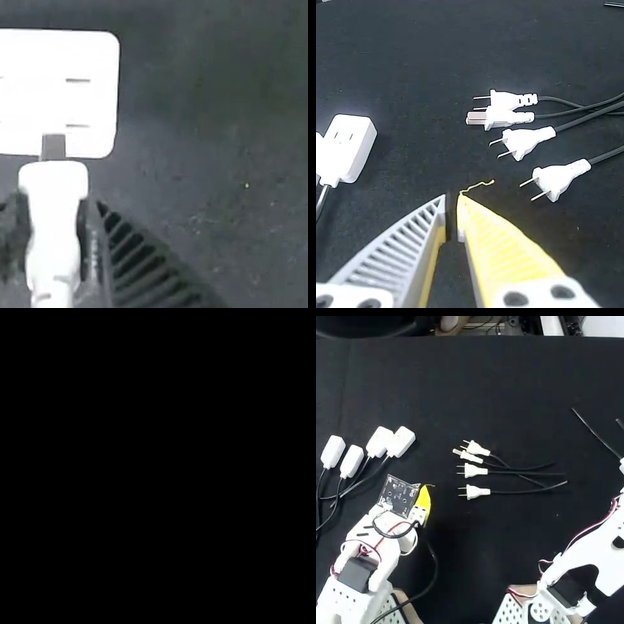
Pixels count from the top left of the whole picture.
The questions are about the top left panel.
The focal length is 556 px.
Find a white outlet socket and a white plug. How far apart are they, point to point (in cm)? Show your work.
White outlet socket: pixel (20, 88), depth: about 14.5 cm
White plug: pixel (56, 241), depth: about 12.3 cm
Gap in the image plane: about 3.8 cm
Depth gap = 14.5 - 12.3 = 2.2 cm
Straight-line distance = sqrt(gap in the image plane^2 + depth gap^2) = sqrt(3.8^2 + 2.2^2) = 4.4 cm
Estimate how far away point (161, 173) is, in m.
0.166
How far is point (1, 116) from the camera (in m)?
0.148
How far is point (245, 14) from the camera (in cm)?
14.6
